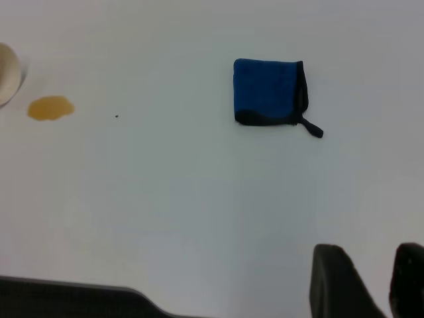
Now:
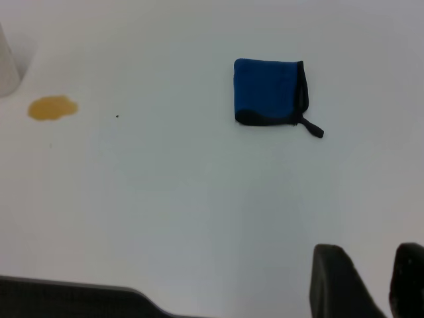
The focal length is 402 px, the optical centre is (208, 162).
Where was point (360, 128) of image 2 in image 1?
[360, 128]
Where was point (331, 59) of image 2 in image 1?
[331, 59]
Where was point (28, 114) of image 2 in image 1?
[28, 114]
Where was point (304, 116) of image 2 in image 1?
[304, 116]
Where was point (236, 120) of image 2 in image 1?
[236, 120]
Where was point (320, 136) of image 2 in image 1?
[320, 136]
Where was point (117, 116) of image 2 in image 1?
[116, 116]
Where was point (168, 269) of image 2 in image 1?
[167, 270]
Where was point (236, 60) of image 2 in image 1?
[236, 60]
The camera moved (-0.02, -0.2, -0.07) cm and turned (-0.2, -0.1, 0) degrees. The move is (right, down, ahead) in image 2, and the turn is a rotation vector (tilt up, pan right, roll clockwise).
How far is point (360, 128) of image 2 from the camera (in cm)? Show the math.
Same point in image 1: (360, 128)
Lens distortion: small
Without the rotation = (360, 128) rotated by (0.2, 0.1, 0) degrees = (361, 127)
Shift in x = 361 - 360 = 1 px, too small to triangulate
Depth by eye ≈ 58.2 cm
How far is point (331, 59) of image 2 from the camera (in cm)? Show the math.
Same point in image 1: (331, 59)
Lens distortion: small
Without the rotation = (331, 59) rotated by (0.2, 0.1, 0) degrees = (332, 57)
Shift in y = 57 - 59 = -2 px, too small to triangulate
Depth by eye ≈ 65.5 cm
